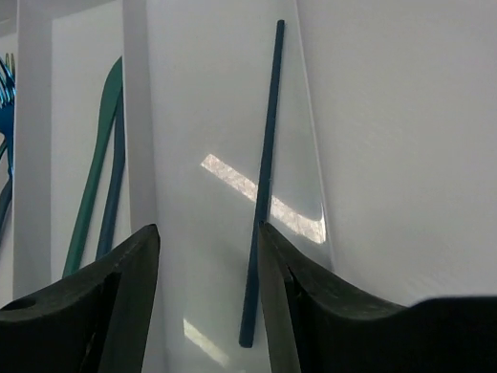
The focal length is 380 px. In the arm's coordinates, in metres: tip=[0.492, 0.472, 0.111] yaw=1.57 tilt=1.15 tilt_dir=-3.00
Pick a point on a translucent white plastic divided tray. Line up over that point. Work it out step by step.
Translucent white plastic divided tray: pixel (190, 16)
Going straight down, the gripper lands at: (247, 245)
Offset right in the image ≈ -0.032 m
Offset up in the image ≈ 0.148 m
Image right, in the arm's axes = (cos(yaw), sin(yaw)) = (cos(1.57), sin(1.57)) = (0.001, 1.000)
Image up, in the arm's axes = (-sin(yaw), cos(yaw)) = (-1.000, 0.001)
Move = offset right * image right + offset up * image up = -0.032 * (0.001, 1.000) + 0.148 * (-1.000, 0.001) = (-0.148, -0.032) m
New position = tip + move = (0.492, 0.472) + (-0.148, -0.032) = (0.344, 0.440) m
Distance to move = sqrt((-0.148)^2 + (-0.032)^2) = 0.151 m
Lined up before moving (within 0.02 m)? 0.151 >= 0.02, so no
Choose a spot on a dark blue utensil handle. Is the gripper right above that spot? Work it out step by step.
Dark blue utensil handle: pixel (262, 204)
Going straight down, the gripper lands at: (247, 245)
Offset right in the image ≈ 0.010 m
Offset up in the image ≈ 0.022 m
Image right, in the arm's axes = (cos(yaw), sin(yaw)) = (cos(1.57), sin(1.57)) = (0.001, 1.000)
Image up, in the arm's axes = (-sin(yaw), cos(yaw)) = (-1.000, 0.001)
Move = offset right * image right + offset up * image up = 0.010 * (0.001, 1.000) + 0.022 * (-1.000, 0.001) = (-0.022, 0.010) m
New position = tip + move = (0.492, 0.472) + (-0.022, 0.010) = (0.470, 0.482) m
Distance to move = sqrt((-0.022)^2 + 0.010^2) = 0.024 m
Lined up (within 0.02 m)? 0.024 >= 0.02, so no
